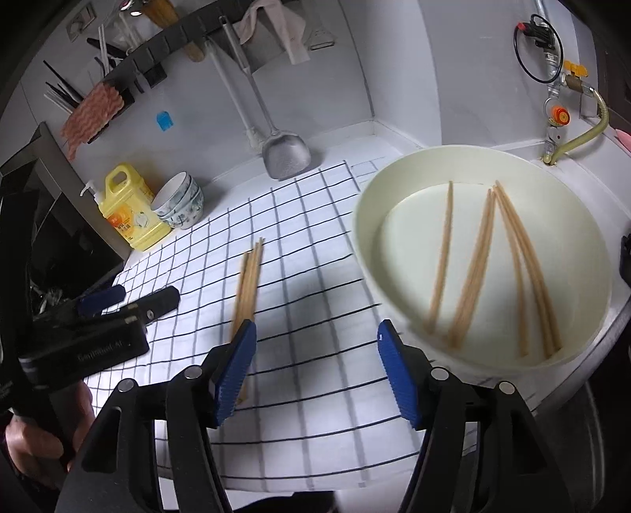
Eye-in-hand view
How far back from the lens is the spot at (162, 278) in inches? I'd estimate 16.1 inches.
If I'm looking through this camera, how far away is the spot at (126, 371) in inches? Roughly 11.4 inches from the viewpoint.
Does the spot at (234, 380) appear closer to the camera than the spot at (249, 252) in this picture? Yes
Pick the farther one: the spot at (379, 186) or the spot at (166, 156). The spot at (166, 156) lies farther out.
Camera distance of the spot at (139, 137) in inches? Around 15.1 inches.
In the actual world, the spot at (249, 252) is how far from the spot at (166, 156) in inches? The distance is about 13.9 inches.
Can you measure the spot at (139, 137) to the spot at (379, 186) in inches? Roughly 21.1 inches.
